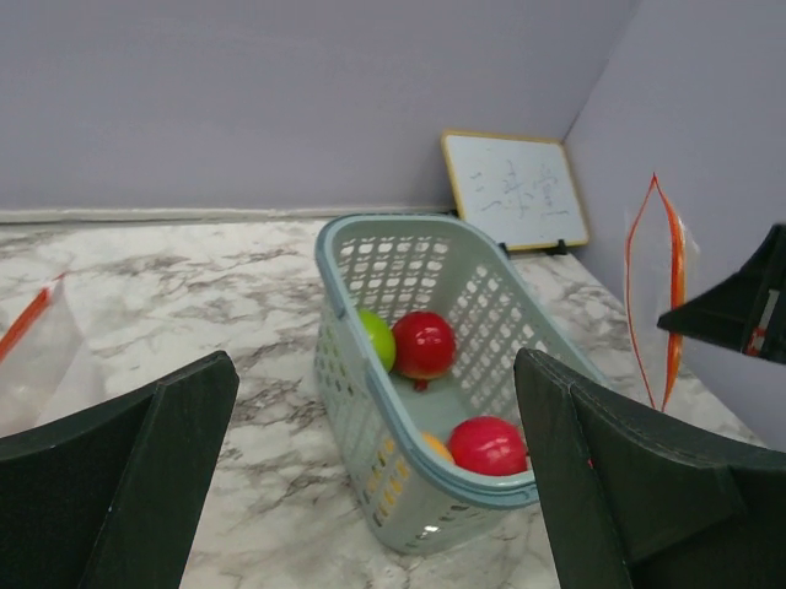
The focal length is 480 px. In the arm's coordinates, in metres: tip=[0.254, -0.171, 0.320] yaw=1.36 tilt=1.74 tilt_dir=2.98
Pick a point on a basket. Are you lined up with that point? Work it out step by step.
Basket: at (369, 430)
Going straight down, the gripper lands: below the image
Offset right in the image ≈ 0.048 m
Offset up in the image ≈ 0.122 m
Image right, in the arm's axes = (cos(yaw), sin(yaw)) = (cos(1.36), sin(1.36)) = (0.209, 0.978)
Image up, in the arm's axes = (-sin(yaw), cos(yaw)) = (-0.978, 0.209)
Move = offset right × image right + offset up × image up = 0.048 × (0.209, 0.978) + 0.122 × (-0.978, 0.209) = (-0.109, 0.072) m
Target = tip + move = (0.254, -0.171) + (-0.109, 0.072) = (0.145, -0.099) m
Distance to move = √((-0.109)² + 0.072²) = 0.131 m
Lined up (within 0.02 m)? 0.131 ≥ 0.02, so no
